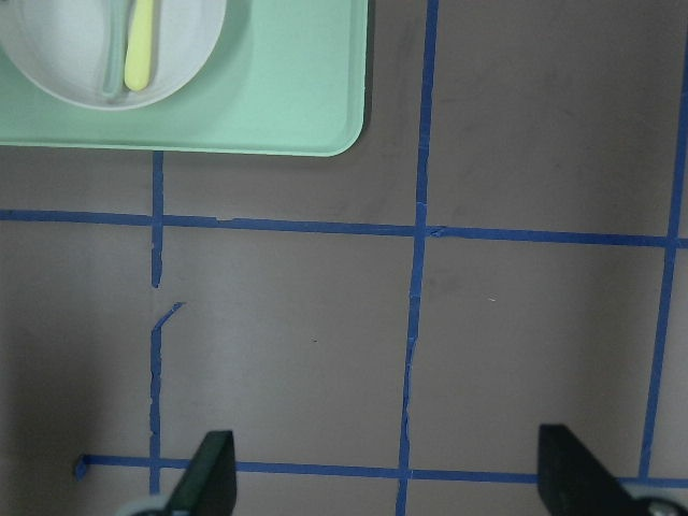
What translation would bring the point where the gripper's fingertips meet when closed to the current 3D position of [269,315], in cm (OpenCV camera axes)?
(-8.4, -0.6, 30.9)

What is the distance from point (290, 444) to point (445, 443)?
150 millimetres

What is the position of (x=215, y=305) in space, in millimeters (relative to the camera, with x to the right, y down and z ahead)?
(-122, 43, 468)

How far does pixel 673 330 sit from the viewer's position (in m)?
0.470

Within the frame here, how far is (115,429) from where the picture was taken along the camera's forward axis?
481 mm

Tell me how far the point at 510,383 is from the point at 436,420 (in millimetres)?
78

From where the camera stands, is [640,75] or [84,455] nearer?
[640,75]

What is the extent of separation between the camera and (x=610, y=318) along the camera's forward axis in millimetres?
469

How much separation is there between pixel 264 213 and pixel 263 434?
0.213 metres

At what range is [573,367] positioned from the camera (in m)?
0.474

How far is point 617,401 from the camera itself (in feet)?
1.567

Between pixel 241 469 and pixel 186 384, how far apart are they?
0.099 meters

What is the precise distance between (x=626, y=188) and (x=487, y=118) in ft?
0.471

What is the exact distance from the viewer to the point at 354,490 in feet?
1.599

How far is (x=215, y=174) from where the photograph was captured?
1.494 ft

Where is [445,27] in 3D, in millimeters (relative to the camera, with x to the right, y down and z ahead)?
(89, -206, 442)

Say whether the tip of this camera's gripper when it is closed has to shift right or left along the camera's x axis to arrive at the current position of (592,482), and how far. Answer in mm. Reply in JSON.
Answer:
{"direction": "right", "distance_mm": 45}

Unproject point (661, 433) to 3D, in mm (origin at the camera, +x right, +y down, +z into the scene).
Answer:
(307, 168, 481)

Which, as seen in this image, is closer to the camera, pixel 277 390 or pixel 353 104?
pixel 353 104

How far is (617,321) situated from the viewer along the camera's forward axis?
0.469m

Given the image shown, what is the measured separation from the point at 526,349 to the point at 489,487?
14.1cm

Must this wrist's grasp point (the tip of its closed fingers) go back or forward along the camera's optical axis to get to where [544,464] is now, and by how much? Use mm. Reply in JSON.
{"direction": "back", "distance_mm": 19}

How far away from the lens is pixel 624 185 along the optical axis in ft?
1.496

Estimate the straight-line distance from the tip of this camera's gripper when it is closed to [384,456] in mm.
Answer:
350
